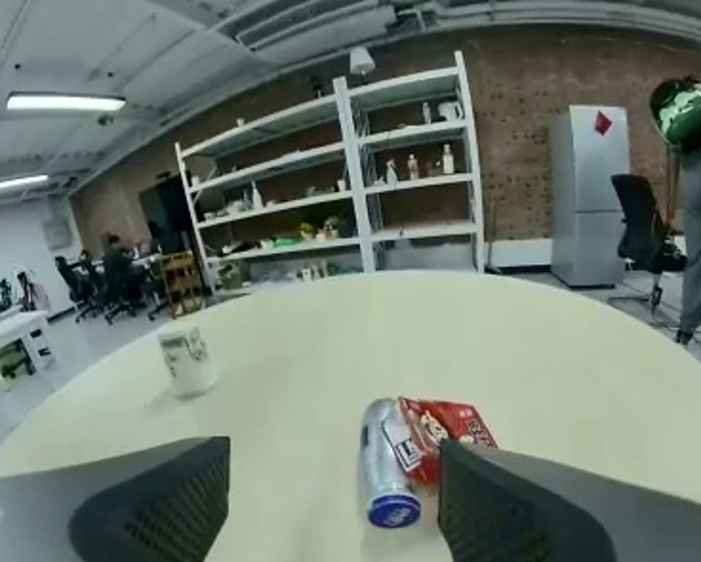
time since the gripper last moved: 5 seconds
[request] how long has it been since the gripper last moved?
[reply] 5 seconds
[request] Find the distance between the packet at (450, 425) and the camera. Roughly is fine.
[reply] 0.2 m
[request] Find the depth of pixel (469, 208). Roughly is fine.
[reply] 2.8 m
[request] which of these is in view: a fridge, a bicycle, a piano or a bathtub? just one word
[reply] fridge
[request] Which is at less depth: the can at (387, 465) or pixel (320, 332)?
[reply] the can at (387, 465)
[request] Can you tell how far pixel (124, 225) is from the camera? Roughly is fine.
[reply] 4.3 m
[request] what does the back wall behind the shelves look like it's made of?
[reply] it looks like it's made of brick.
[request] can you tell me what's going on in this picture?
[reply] a gripper is over a pale round table with a silver bottle or can, a red packet and a white can on it, in a big room with shelves, a fridge and some people in the background.
